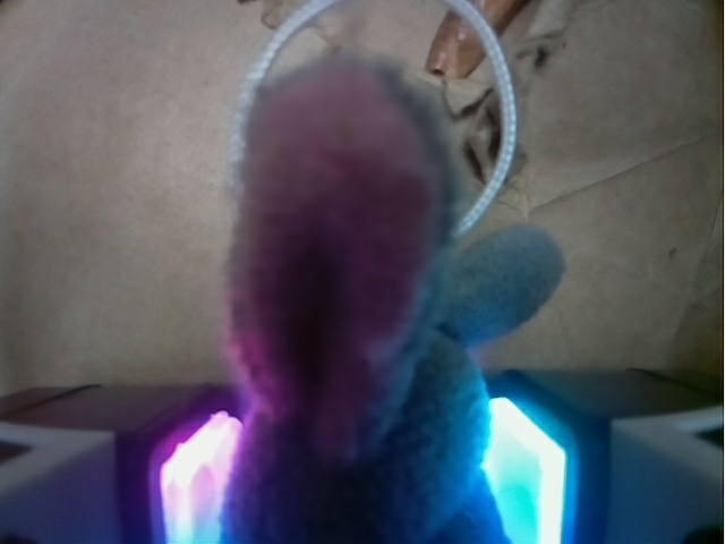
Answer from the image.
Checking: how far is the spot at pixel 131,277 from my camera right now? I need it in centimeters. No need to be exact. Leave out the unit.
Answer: 6
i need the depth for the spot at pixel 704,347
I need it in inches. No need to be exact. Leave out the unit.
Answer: 3
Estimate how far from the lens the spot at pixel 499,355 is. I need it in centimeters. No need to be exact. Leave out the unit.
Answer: 6
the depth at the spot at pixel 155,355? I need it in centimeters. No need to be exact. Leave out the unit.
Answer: 6
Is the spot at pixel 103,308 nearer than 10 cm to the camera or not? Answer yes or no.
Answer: yes
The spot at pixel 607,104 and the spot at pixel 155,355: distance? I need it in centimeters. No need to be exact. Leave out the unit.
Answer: 9
